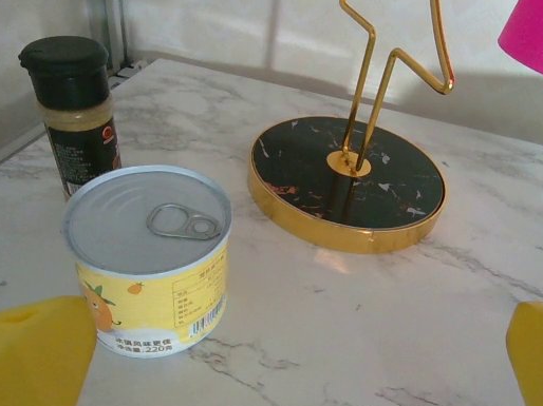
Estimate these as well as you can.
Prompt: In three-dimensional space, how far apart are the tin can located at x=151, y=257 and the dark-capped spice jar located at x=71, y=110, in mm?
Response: 104

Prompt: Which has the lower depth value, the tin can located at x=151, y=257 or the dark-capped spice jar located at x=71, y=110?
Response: tin can

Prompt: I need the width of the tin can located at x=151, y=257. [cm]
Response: 6.3

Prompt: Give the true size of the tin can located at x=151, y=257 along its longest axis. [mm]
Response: 95

